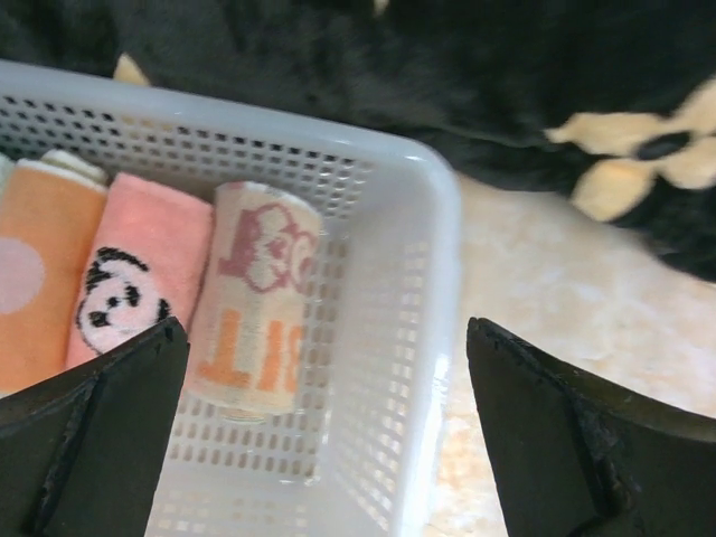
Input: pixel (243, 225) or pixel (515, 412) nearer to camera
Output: pixel (515, 412)
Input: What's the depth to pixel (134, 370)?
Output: Around 10.5 cm.
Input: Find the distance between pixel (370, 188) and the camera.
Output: 29.7 cm from the camera.
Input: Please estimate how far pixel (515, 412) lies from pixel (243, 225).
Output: Best guess: 20.3 cm.
